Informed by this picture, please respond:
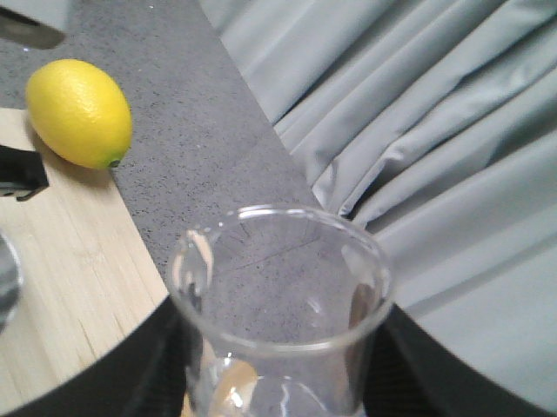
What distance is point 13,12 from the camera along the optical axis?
123 millimetres

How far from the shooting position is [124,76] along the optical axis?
0.472 metres

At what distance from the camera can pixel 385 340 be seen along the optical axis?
9.0cm

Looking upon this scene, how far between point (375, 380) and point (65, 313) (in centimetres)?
22.5

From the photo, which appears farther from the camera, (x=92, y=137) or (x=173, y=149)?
(x=173, y=149)

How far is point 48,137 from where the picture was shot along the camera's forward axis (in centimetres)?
29.6

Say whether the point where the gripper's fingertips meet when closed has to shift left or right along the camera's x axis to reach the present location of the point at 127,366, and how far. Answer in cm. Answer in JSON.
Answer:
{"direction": "left", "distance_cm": 2.8}

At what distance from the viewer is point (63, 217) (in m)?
0.297

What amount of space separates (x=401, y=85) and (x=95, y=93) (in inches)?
15.63

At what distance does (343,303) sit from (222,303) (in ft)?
0.106

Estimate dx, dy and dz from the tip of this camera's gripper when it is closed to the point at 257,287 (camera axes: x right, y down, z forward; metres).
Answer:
(-0.008, -0.007, 0.003)

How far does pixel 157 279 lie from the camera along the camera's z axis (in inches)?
12.69

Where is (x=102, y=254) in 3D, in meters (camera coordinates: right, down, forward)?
(-0.127, 0.039, 0.302)

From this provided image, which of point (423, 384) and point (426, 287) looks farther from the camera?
point (426, 287)

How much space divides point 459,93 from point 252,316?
469 mm

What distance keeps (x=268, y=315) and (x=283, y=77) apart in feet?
1.888

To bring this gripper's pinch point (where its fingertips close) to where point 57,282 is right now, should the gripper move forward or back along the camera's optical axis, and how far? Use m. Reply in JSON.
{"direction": "forward", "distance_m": 0.150}

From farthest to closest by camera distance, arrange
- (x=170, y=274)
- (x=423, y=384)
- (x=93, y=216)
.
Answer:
(x=93, y=216) → (x=170, y=274) → (x=423, y=384)

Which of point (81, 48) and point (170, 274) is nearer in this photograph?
point (170, 274)

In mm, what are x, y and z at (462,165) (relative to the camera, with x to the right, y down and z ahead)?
(217, -41, 515)

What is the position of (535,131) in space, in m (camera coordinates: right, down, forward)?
(0.288, -0.077, 0.487)

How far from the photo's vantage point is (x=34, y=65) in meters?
0.385

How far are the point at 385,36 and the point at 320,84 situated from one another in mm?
126

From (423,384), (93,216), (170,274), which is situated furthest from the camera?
(93,216)

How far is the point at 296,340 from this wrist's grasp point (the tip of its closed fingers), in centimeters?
0.9

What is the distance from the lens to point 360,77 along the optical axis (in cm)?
57.8

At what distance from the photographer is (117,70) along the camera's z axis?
1.536 ft
